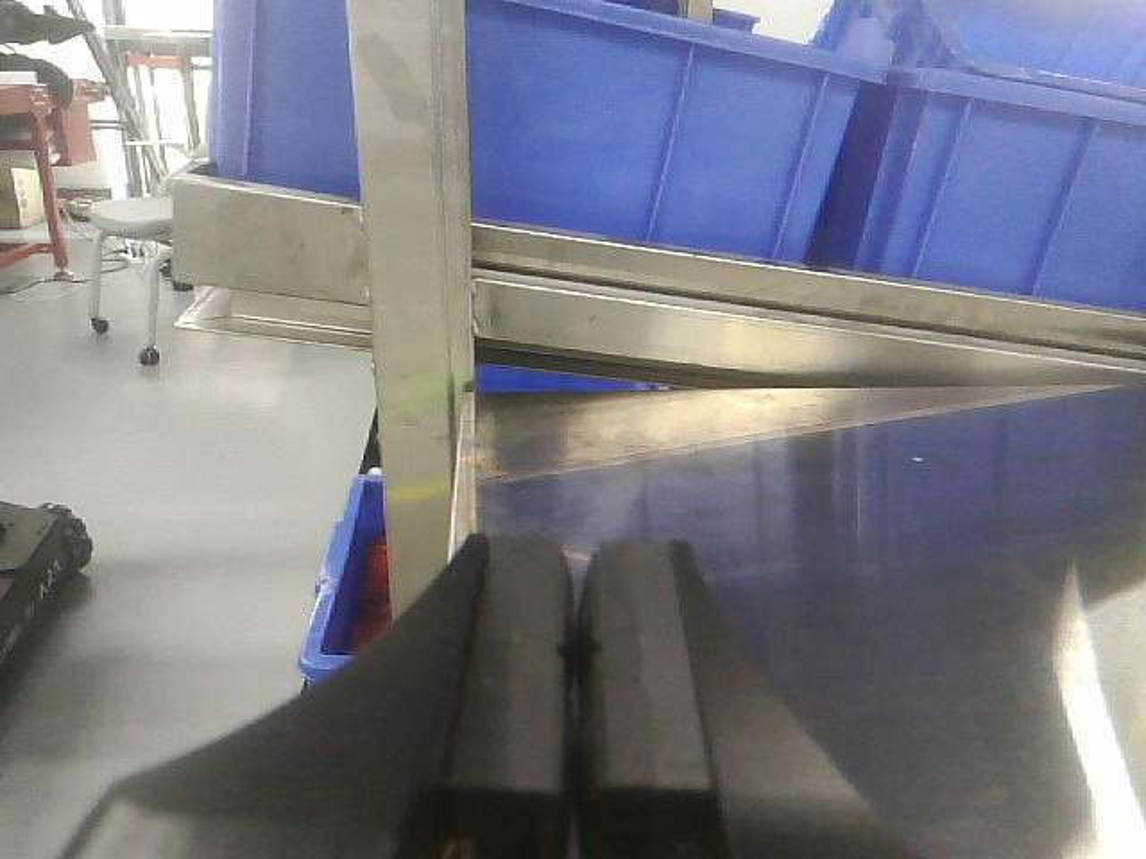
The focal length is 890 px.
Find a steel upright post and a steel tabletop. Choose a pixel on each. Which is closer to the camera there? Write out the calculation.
Steel upright post: at (416, 269), depth ~ 56.1 cm
Steel tabletop: at (860, 593), depth ~ 36.7 cm
Comparison: 36.7 < 56.1
Closer: steel tabletop
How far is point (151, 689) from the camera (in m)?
1.389
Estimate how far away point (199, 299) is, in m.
0.641
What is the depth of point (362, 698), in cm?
7.8
